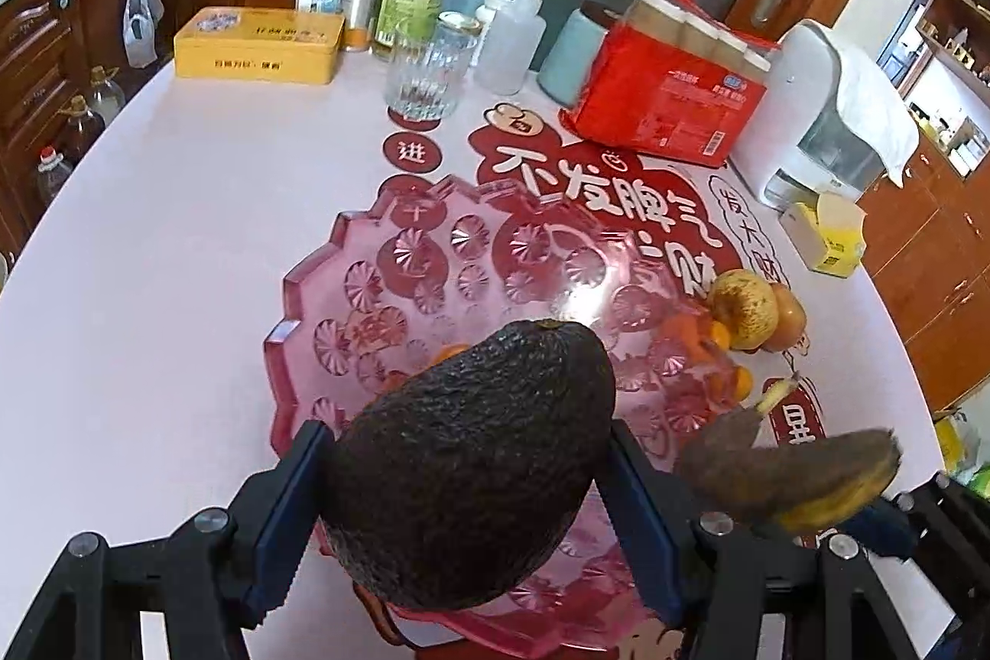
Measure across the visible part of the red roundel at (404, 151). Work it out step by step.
Physical span: about 5.6 cm
Opposite edges: (382, 150), (442, 155)
Span in pixels = sqrt((442 - 382)^2 + (155 - 150)^2) = 60 px
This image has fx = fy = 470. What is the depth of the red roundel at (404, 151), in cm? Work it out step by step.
Depth = focal length * physical span / span in pixels = 470 * 5.6 / 60 = 43.9 cm
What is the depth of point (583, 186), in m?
0.469
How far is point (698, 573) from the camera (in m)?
0.063
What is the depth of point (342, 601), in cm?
20.1
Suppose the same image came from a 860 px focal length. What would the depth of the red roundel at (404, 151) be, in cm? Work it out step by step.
Depth = focal length * physical span / span in pixels = 860 * 5.6 / 60 = 80.3 cm
